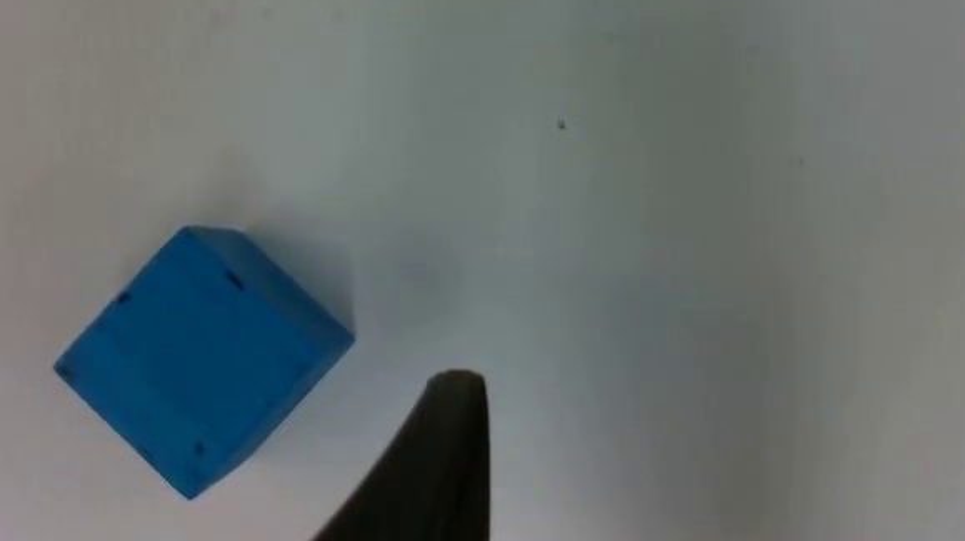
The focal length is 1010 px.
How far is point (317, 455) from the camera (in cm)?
30.2
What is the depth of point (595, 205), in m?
0.309
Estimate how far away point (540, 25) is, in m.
0.315
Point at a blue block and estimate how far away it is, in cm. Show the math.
Location: (202, 357)
Endpoints: (124, 439), (282, 269)
Size in the image = √((282 - 124)² + (439 - 269)²) = 232 px
Real size ≈ 6.2 cm
Depth = focal length · real size / size in the image = 1010 · 6.2 / 232 = 27.0 cm
